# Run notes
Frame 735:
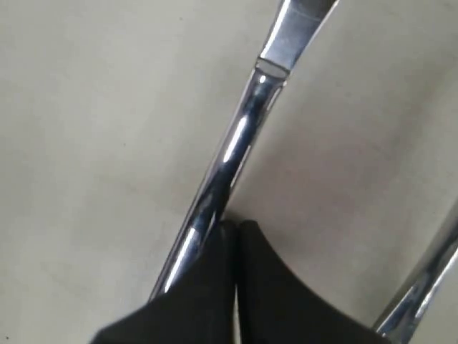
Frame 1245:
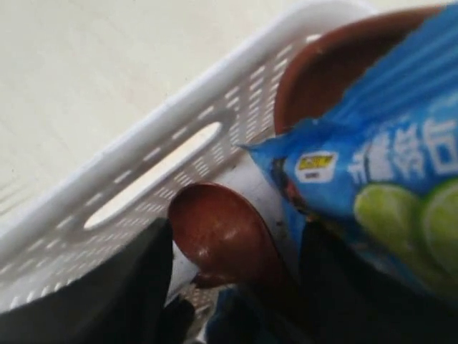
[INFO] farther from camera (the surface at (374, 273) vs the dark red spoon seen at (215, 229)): The dark red spoon seen at (215, 229).
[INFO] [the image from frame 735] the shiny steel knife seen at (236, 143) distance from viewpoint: 116 mm.
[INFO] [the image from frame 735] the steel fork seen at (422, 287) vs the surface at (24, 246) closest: The steel fork seen at (422, 287).
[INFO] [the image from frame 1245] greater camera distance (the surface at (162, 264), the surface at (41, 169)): The surface at (41, 169).
